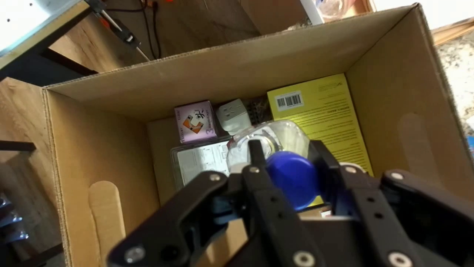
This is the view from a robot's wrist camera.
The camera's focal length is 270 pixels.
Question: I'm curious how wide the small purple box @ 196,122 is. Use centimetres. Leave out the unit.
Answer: 6.1

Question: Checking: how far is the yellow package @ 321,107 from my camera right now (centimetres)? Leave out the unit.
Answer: 47.2

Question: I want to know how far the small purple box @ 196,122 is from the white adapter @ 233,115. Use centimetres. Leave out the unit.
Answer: 6.3

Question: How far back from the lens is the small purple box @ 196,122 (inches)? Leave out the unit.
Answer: 18.0

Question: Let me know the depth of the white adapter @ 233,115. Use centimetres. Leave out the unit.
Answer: 46.4

